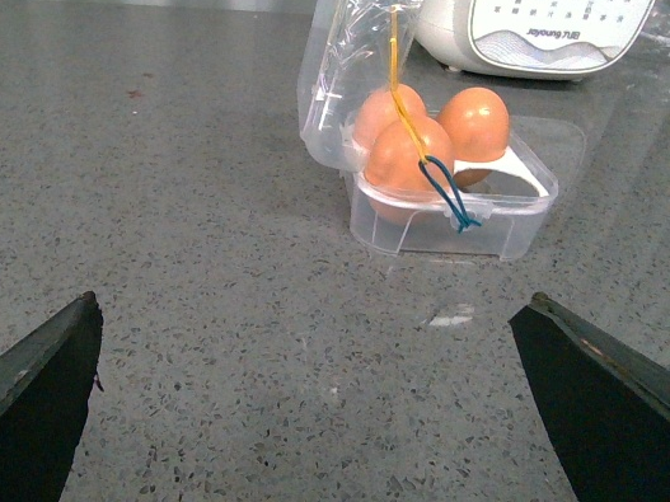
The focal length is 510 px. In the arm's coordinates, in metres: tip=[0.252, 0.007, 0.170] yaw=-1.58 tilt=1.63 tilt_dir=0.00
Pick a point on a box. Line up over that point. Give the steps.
Box: at (448, 216)
Spot straight below the gripper: below the picture
Gap right in the picture ≈ 0.079 m
Gap up in the picture ≈ 0.128 m
Picture right, in the arm's axes = (cos(yaw), sin(yaw)) = (cos(-1.58), sin(-1.58)) = (-0.009, -1.000)
Picture up, in the arm's axes = (-sin(yaw), cos(yaw)) = (1.000, -0.009)
Move = gap right × picture right + gap up × picture up = 0.079 × (-0.009, -1.000) + 0.128 × (1.000, -0.009) = (0.127, -0.080) m
Target = tip + move = (0.252, 0.007) + (0.127, -0.080) = (0.379, -0.073) m
Distance to move = √(0.127² + (-0.080)²) = 0.150 m
Lined up already (within 0.02 m)? 0.150 ≥ 0.02, so no
